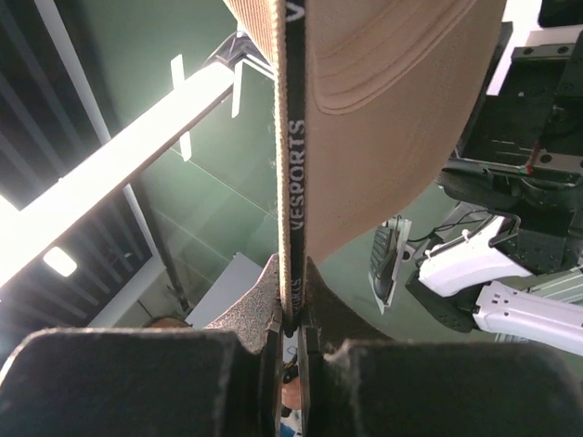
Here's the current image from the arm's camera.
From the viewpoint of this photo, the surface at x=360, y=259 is 186 centimetres away.
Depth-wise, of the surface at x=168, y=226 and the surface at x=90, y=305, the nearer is the surface at x=168, y=226.
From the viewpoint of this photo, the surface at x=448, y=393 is 3 centimetres away.
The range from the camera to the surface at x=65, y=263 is 291 centimetres.
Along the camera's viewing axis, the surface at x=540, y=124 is 22 centimetres out.
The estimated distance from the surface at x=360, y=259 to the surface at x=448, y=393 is 187 centimetres.
